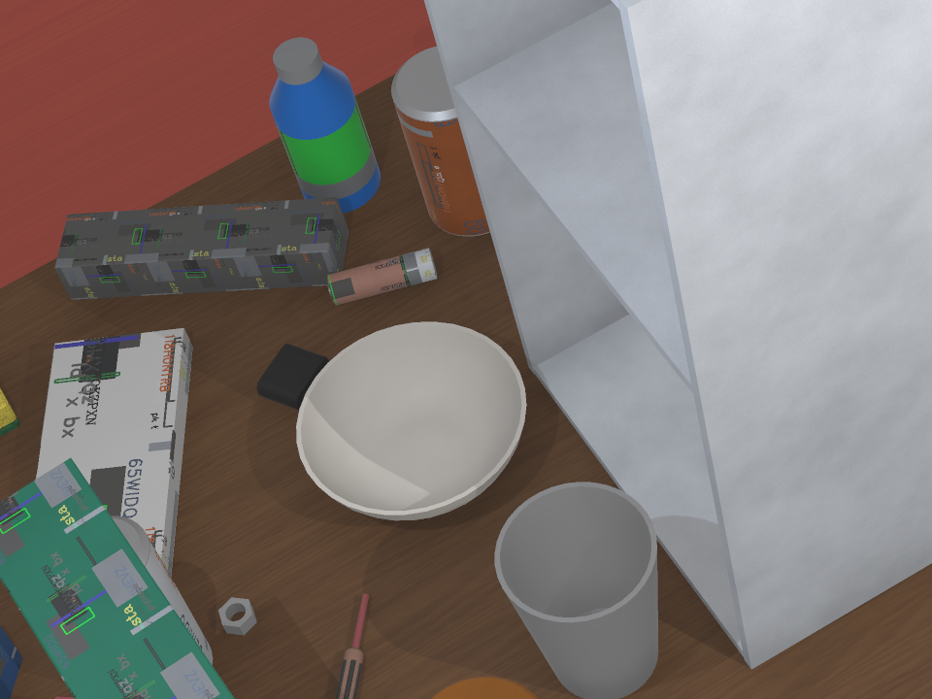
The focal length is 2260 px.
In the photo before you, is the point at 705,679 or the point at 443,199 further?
the point at 443,199

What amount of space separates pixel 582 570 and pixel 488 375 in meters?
0.169

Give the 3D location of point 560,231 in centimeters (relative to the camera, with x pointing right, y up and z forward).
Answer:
(5.6, 7.0, 134.6)

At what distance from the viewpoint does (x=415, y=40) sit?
1.888 metres

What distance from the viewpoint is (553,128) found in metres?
1.188

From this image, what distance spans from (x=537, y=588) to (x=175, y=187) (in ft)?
2.325

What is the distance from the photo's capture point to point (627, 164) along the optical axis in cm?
116.3

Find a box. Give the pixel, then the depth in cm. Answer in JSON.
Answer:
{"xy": [123, 424], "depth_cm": 143.9}

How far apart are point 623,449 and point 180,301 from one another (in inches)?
13.33

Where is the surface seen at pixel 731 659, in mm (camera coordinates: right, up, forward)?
(151, -176, 1280)

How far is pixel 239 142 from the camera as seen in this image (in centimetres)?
186.6

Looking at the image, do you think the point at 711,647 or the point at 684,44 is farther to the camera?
the point at 711,647

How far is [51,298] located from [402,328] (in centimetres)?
27.9

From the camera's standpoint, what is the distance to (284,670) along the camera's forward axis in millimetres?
1333

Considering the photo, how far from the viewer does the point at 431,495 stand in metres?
1.382

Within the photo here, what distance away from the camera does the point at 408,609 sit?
1342mm

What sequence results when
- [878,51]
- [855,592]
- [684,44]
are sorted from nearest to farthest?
[684,44]
[878,51]
[855,592]

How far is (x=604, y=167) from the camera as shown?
1.165 m

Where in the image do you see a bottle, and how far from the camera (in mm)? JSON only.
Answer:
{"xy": [321, 127], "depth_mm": 1476}
